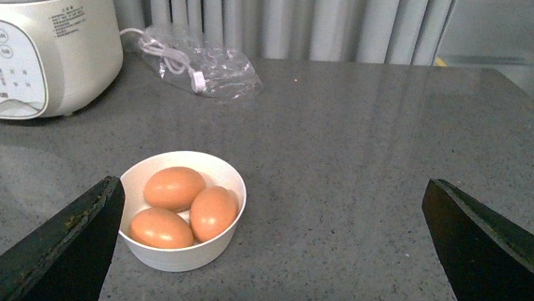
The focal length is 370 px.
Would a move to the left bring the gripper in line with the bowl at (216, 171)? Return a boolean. true
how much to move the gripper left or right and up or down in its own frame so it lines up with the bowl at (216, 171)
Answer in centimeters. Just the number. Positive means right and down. -2.9, 16.9
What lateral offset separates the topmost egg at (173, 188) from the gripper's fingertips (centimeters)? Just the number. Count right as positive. -6.7
